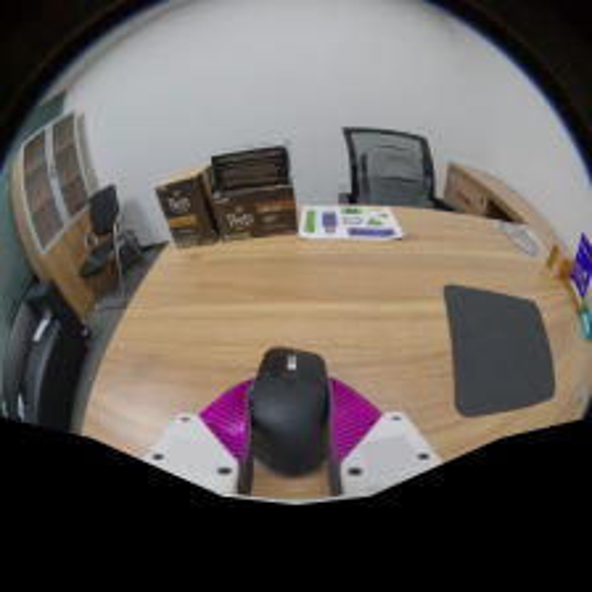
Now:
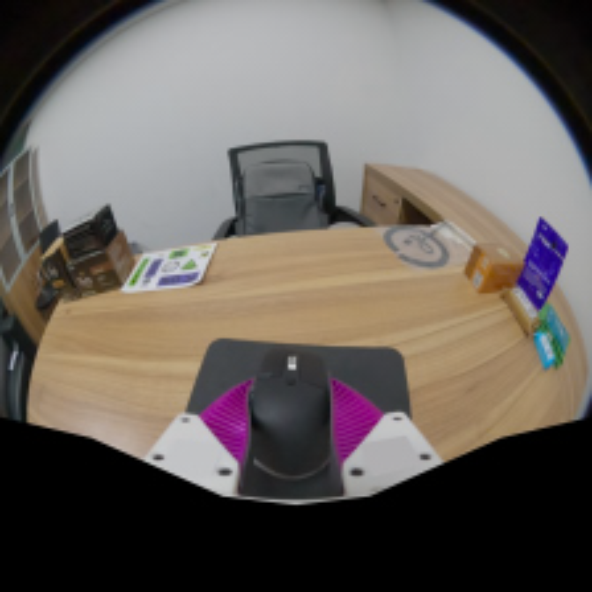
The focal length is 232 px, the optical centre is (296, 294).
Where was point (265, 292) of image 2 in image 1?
[456, 253]
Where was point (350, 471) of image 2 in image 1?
on the gripper
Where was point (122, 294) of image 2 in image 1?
[302, 239]
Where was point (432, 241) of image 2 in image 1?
[525, 237]
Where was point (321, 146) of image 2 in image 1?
[422, 141]
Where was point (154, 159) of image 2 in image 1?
[238, 131]
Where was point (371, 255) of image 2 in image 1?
[500, 239]
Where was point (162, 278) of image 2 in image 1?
[350, 229]
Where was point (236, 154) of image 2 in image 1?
[350, 134]
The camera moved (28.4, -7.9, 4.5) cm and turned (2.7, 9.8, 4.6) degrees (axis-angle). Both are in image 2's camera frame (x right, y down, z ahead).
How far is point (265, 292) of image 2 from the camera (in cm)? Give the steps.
Same point in image 1: (456, 253)
Lens distortion: too large to triangulate
Depth ≈ 36.5 cm
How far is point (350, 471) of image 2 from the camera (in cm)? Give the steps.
Same point in image 1: it moves with the camera, so can't triangulate
Depth ≈ 6.3 cm
